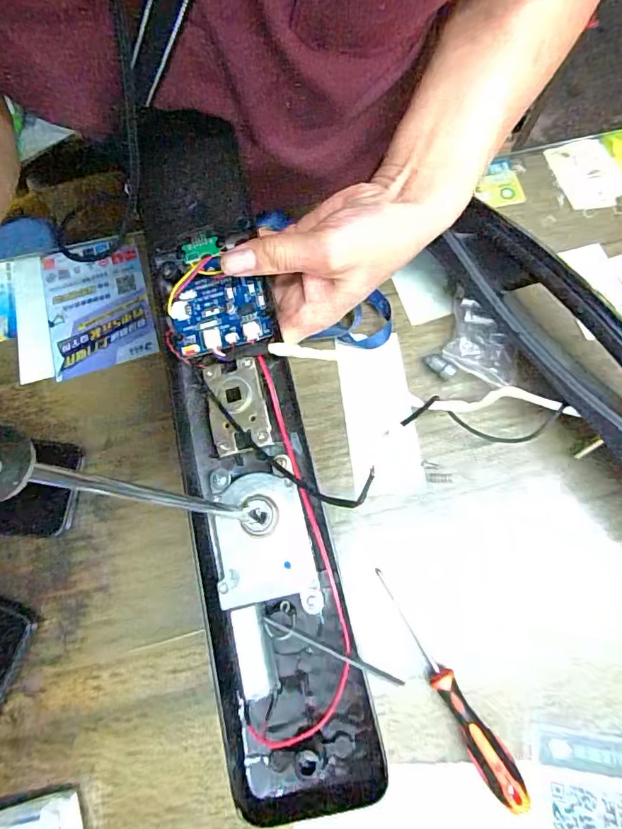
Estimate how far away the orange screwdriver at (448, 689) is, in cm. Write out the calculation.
Opposite edges: (375, 570), (526, 814)
Real size across the view ≈ 19.8 cm
Size in the image = √((526 - 375)² + (814 - 570)²) = 287 px
Focal length ≈ 500 px
Depth = focal length × real size / size in the image = 500 × 19.8 / 287 = 34.5 cm
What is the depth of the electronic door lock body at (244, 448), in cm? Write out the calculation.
Opposite edges: (176, 110), (316, 818)
Real size across the view ≈ 41.4 cm
Size in the image = √((316 - 176)² + (818 - 110)²) = 722 px
Depth = focal length × real size / size in the image = 500 × 41.4 / 722 = 28.7 cm
